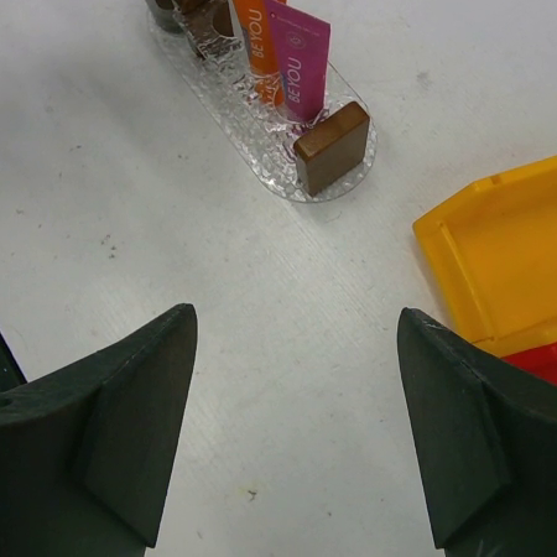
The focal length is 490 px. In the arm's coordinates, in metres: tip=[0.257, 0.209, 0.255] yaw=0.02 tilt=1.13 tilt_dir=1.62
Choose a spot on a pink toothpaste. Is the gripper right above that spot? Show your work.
Pink toothpaste: at (300, 36)
Spot straight below the gripper: (314, 362)
Offset right in the picture: about -0.005 m
Offset up in the picture: about 0.188 m
Picture right, in the arm's axes = (cos(yaw), sin(yaw)) = (cos(0.02), sin(0.02)) = (1.000, 0.020)
Picture up, in the arm's axes = (-sin(yaw), cos(yaw)) = (-0.020, 1.000)
Move = offset right * picture right + offset up * picture up = -0.005 * (1.000, 0.020) + 0.188 * (-0.020, 1.000) = (-0.009, 0.188) m
Goal = tip + move = (0.257, 0.209) + (-0.009, 0.188) = (0.248, 0.397) m
Distance to move = sqrt((-0.009)^2 + 0.188^2) = 0.188 m
Lined up (within 0.02 m)? 0.188 >= 0.02, so no
